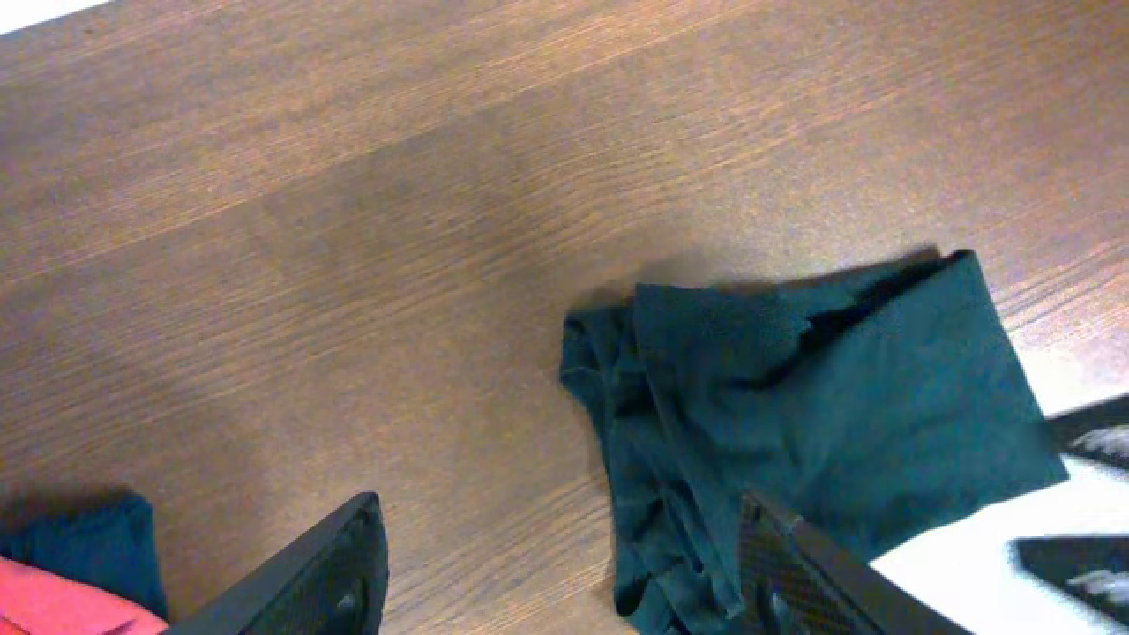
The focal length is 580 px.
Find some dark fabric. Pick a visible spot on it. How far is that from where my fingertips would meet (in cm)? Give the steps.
Where the fingertips would meet: at (560, 521), depth ≈ 9.5 cm
Dark fabric: at (833, 394), depth ≈ 33.3 cm
Forward = object depth - fingertip depth = 33.3 - 9.5 = 23.8 cm
Right of the fingertips ≈ 15.7 cm
Down from the fingertips ≈ 1.0 cm
Straight-line distance = √(forward² + right² + down²) = √(23.8² + 15.7² + 1.0²) = 28.5 cm
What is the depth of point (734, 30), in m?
0.387
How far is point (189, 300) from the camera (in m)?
0.332
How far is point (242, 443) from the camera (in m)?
0.326
